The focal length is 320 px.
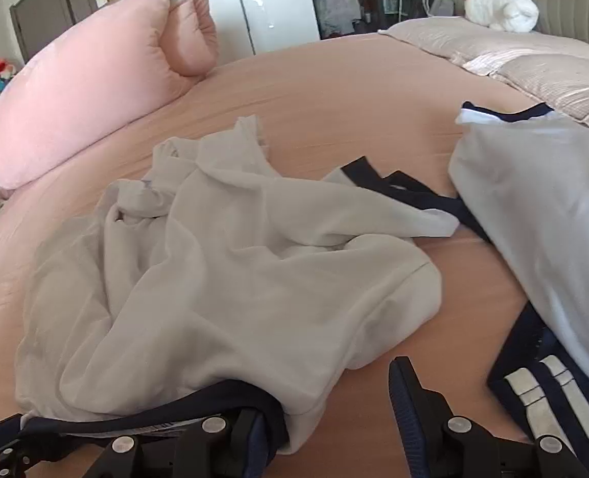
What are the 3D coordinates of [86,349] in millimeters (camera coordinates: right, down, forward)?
(-124, 57, 147)

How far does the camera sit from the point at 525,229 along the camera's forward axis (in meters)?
0.14

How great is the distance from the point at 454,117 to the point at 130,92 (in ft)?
2.25

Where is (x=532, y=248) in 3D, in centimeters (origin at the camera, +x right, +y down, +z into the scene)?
(12.1, 0.1, 12.9)

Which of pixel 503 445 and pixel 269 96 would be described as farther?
pixel 269 96

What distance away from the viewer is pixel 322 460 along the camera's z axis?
10.8 cm

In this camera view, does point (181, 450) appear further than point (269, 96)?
No

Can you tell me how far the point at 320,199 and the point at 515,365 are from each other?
0.13 m

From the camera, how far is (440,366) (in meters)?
0.12

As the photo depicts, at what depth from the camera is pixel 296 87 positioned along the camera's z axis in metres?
0.49

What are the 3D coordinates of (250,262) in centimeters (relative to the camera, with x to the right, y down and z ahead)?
(-2.2, 1.2, 15.7)

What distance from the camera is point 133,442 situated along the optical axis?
61 millimetres

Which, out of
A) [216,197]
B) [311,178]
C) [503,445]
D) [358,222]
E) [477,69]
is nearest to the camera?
[503,445]

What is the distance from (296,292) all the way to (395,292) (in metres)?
0.04

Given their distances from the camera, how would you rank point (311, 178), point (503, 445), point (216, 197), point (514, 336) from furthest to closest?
point (311, 178)
point (216, 197)
point (514, 336)
point (503, 445)

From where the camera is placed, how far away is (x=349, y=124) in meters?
0.33

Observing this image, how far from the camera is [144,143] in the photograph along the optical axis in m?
0.50

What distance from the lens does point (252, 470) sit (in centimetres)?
6.3

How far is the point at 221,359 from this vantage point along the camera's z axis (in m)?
0.12

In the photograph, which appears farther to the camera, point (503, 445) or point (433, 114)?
point (433, 114)

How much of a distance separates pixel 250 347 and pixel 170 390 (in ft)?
0.15

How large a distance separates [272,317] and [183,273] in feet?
0.18

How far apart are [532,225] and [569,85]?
36.8 cm
